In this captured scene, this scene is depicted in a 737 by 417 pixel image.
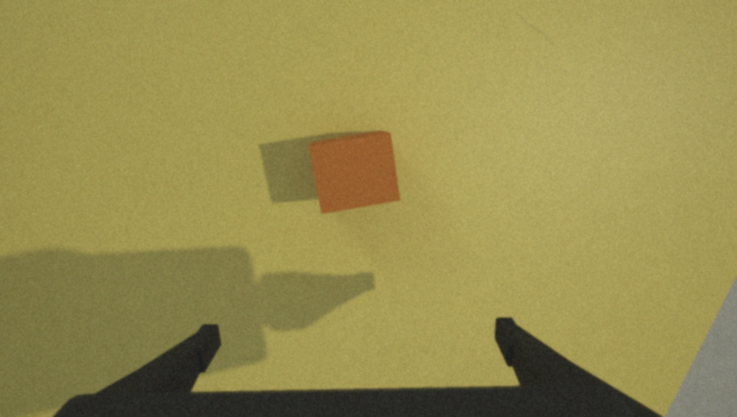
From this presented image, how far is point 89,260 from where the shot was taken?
194mm

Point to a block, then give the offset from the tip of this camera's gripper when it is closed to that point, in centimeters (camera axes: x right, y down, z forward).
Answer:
[355,171], offset (-0.1, -5.9, 1.0)

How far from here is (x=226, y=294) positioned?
0.204 m

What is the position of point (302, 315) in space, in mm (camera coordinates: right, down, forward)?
(-33, 53, 210)

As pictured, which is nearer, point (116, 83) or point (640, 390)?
point (116, 83)

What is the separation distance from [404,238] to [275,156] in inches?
2.85

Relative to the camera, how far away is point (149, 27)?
17.7cm

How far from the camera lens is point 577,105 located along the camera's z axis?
0.200 m

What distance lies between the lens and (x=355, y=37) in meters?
0.185

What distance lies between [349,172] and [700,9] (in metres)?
0.182

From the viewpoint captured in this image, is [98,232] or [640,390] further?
[640,390]

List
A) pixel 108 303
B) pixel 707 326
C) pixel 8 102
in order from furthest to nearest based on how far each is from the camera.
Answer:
pixel 707 326
pixel 108 303
pixel 8 102

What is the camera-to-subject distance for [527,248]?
213 millimetres

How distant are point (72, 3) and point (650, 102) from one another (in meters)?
0.260

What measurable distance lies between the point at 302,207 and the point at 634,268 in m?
0.174

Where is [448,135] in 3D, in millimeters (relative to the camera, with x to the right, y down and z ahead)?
(37, -34, 198)

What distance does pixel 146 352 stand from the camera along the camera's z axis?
0.676ft

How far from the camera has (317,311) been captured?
210 millimetres
